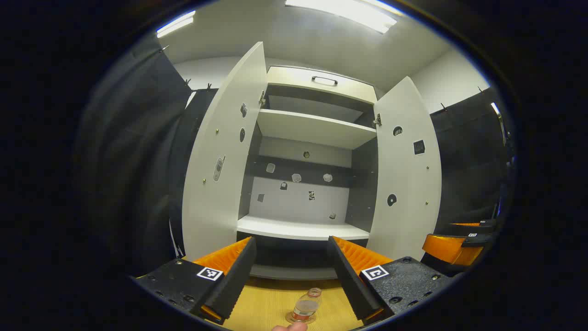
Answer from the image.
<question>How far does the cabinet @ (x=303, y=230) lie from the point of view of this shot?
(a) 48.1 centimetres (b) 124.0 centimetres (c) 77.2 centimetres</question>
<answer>(a) 48.1 centimetres</answer>
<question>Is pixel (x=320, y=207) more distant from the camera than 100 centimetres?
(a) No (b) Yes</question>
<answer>(a) No</answer>
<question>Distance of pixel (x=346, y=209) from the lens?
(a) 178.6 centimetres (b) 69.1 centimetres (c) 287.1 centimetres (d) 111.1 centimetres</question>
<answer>(b) 69.1 centimetres</answer>
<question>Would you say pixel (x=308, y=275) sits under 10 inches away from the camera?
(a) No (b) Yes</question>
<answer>(a) No</answer>
